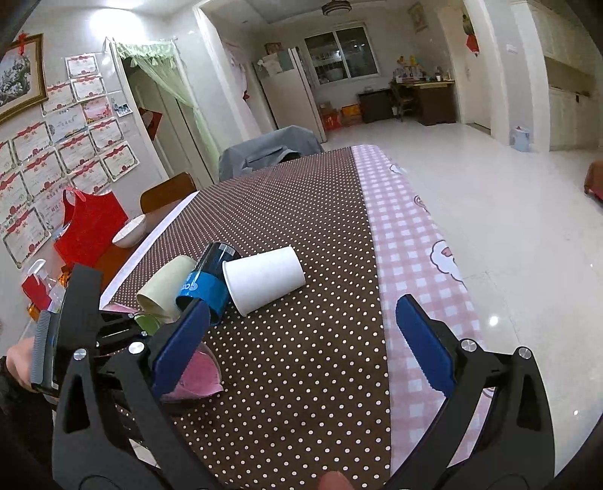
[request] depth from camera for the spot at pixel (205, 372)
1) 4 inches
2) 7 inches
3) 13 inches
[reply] 2
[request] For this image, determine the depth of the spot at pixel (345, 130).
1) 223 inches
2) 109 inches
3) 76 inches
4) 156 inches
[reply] 4
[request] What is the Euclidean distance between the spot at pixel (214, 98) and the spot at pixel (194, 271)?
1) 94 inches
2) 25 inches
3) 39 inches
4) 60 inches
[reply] 1
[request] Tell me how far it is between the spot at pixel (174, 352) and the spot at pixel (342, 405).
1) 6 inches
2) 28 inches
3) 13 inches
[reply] 1
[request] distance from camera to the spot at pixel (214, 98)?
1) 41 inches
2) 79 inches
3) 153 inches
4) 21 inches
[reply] 2
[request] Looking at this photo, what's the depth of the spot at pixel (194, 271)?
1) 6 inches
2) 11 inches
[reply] 2
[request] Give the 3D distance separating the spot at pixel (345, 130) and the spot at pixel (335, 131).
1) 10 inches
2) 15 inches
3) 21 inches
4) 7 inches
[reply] 1
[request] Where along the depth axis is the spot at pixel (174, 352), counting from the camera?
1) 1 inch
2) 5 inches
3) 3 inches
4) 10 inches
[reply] 3
